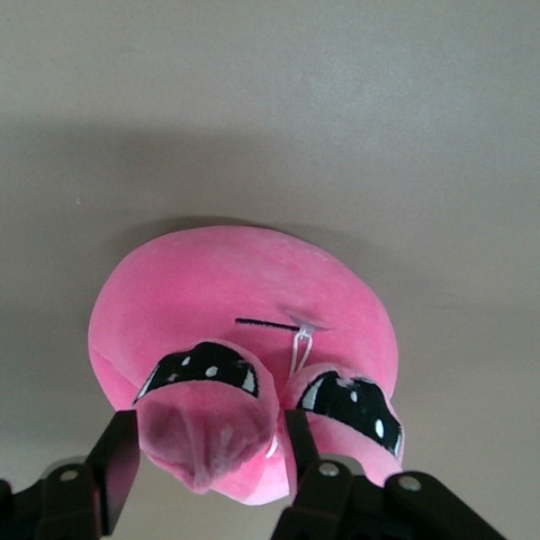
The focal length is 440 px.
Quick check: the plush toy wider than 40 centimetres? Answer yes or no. No.
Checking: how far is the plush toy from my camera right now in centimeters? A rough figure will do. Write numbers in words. Twenty centimetres.
